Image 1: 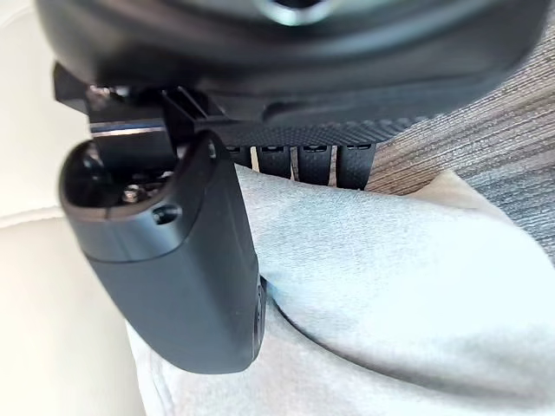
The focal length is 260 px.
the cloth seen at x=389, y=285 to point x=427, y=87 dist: 7.3 centimetres.
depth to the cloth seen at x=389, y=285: 9.8 centimetres.
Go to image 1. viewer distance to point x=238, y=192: 6.7 centimetres.
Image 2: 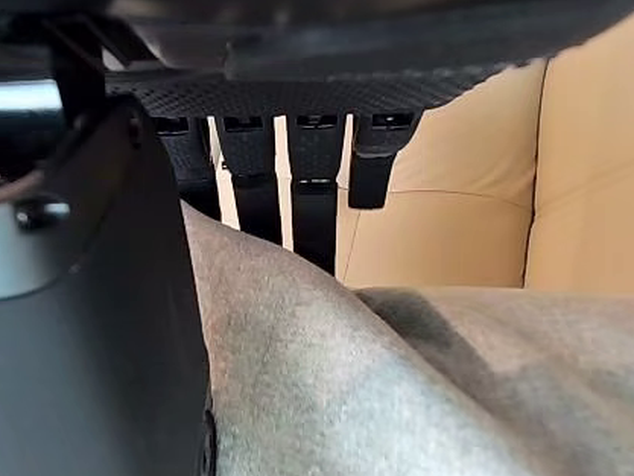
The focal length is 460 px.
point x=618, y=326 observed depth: 11.0 centimetres.
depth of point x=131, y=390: 6.0 centimetres.
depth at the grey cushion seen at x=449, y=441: 9.0 centimetres.
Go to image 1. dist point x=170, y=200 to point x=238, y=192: 2.5 centimetres.
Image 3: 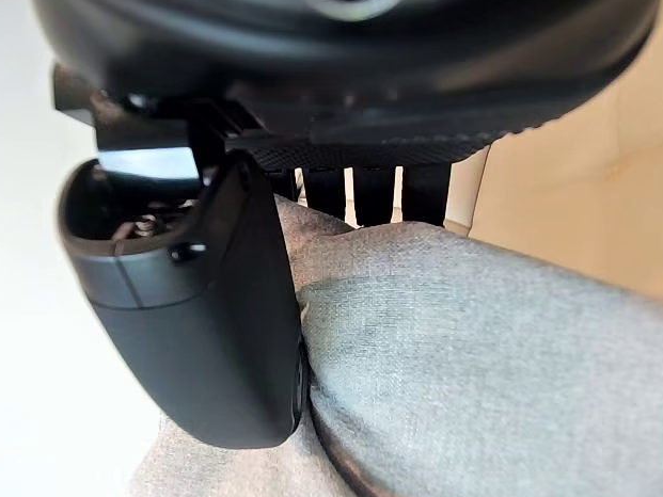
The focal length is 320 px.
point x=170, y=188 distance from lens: 5.8 centimetres.
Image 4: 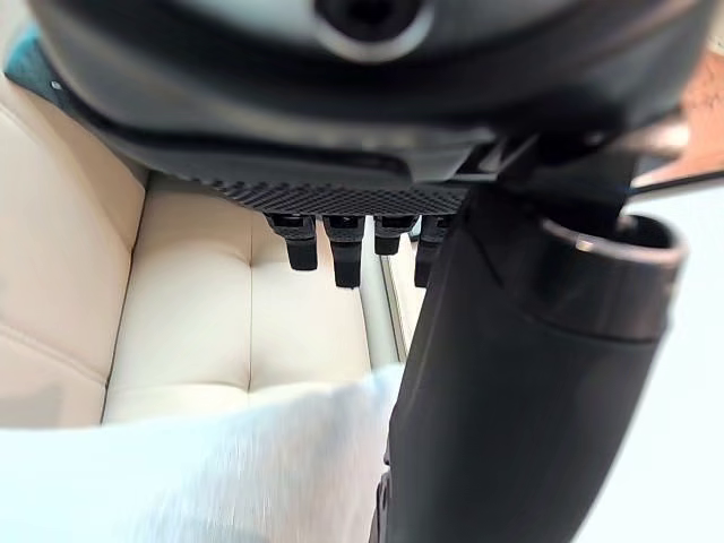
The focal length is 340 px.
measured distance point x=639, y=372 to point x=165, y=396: 55.1 centimetres.
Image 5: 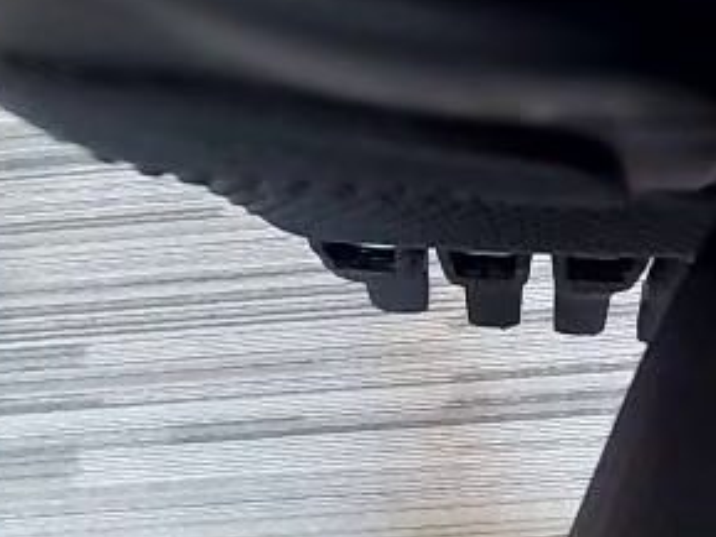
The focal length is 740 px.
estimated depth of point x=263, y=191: 7.6 centimetres.
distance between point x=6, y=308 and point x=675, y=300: 78.3 centimetres.
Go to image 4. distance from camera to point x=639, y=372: 5.0 centimetres.
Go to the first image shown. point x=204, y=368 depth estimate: 7.3 centimetres.
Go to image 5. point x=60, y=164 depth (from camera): 81.5 centimetres.
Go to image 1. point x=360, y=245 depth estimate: 9.5 centimetres.
